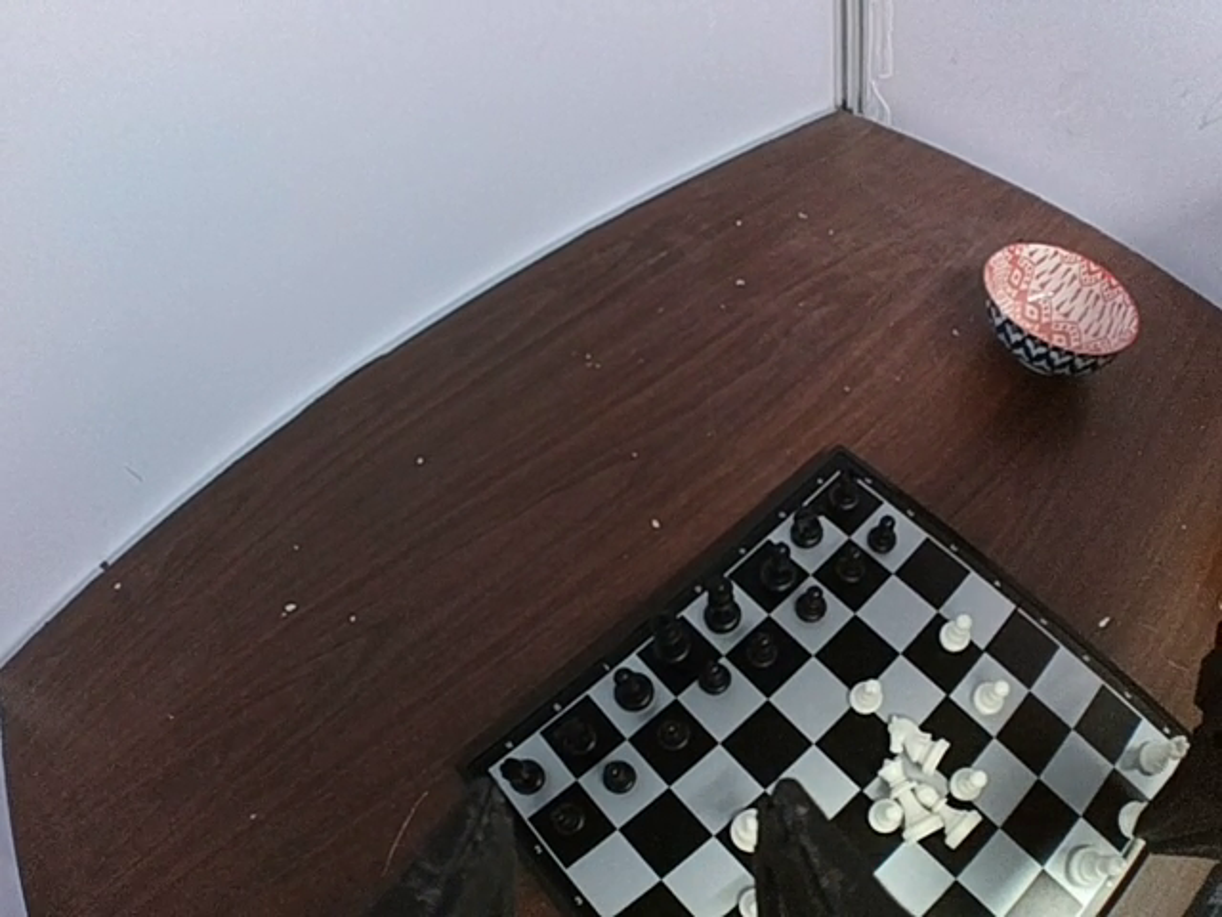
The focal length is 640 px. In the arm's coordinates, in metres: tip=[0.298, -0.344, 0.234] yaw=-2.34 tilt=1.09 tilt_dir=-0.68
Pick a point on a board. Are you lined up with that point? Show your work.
Board: at (652, 851)
Spot straight below the gripper: (705, 868)
Gap right in the image ≈ -0.025 m
Gap up in the image ≈ 0.010 m
Image right, in the arm's axes = (cos(yaw), sin(yaw)) = (cos(-2.34), sin(-2.34)) = (-0.696, -0.718)
Image up, in the arm's axes = (-sin(yaw), cos(yaw)) = (0.718, -0.696)
Move = gap right × image right + gap up × image up = -0.025 × (-0.696, -0.718) + 0.010 × (0.718, -0.696) = (0.025, 0.011) m
New position = tip + move = (0.298, -0.344) + (0.025, 0.011) = (0.323, -0.333) m
Distance to move = √(0.025² + 0.011²) = 0.027 m
Lined up (within 0.02 m)? 0.027 ≥ 0.02, so no
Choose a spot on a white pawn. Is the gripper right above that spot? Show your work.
White pawn: at (957, 631)
Spot straight below the gripper: (705, 868)
Gap right in the image ≈ 0.128 m
Gap up in the image ≈ 0.098 m
Image right, in the arm's axes = (cos(yaw), sin(yaw)) = (cos(-2.34), sin(-2.34)) = (-0.696, -0.718)
Image up, in the arm's axes = (-sin(yaw), cos(yaw)) = (0.718, -0.696)
Move = gap right × image right + gap up × image up = 0.128 × (-0.696, -0.718) + 0.098 × (0.718, -0.696) = (-0.019, -0.160) m
New position = tip + move = (0.298, -0.344) + (-0.019, -0.160) = (0.279, -0.504) m
Distance to move = √((-0.019)² + (-0.160)²) = 0.161 m
Lined up (within 0.02 m)? 0.161 ≥ 0.02, so no
